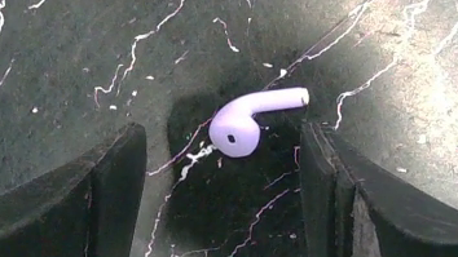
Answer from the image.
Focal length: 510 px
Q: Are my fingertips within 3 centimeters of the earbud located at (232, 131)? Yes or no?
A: Yes
